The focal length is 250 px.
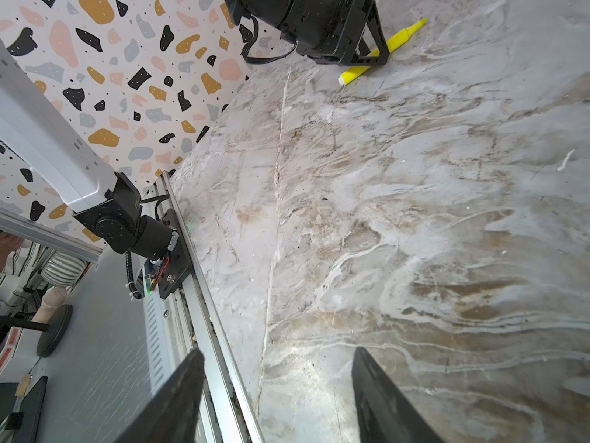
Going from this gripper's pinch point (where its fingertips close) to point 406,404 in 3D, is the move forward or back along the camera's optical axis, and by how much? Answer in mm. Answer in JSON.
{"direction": "back", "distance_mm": 25}

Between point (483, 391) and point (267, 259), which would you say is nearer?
point (483, 391)

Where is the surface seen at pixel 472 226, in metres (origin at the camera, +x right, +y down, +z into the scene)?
(0.136, 0.004, 0.202)

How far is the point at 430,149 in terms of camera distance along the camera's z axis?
0.829 ft

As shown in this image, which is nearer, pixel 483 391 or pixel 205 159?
pixel 483 391

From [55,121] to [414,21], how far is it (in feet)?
1.582

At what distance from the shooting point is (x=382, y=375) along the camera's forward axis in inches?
3.15

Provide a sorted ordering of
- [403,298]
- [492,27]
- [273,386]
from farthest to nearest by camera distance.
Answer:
[492,27], [273,386], [403,298]

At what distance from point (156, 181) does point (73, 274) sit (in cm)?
32.3

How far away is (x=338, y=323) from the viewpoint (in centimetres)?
22.3

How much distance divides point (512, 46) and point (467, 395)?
29.6 cm

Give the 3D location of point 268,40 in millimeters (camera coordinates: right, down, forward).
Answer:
(-76, -465, 674)

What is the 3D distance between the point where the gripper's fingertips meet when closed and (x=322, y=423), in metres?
0.141

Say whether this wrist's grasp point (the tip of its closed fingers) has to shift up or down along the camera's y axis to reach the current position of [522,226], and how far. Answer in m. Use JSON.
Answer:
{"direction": "up", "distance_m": 0.046}

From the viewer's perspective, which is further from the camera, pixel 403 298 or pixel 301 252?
pixel 301 252

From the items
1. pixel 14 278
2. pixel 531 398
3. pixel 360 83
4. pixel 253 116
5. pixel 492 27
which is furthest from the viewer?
pixel 14 278

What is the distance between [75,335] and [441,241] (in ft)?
2.307

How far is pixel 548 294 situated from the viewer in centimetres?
16.4

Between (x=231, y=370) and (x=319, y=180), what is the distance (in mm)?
226

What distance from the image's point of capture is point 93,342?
0.449m

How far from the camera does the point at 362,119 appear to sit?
12.79 inches

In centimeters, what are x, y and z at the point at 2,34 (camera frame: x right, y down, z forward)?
(-55.4, -33.1, 42.6)

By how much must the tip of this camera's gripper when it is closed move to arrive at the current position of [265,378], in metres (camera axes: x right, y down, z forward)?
(-0.021, 0.090, 0.141)

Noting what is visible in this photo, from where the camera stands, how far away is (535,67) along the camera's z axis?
0.234m

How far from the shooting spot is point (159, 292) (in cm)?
40.3

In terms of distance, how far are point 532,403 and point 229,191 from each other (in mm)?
399

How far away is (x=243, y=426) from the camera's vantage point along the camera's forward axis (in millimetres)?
228
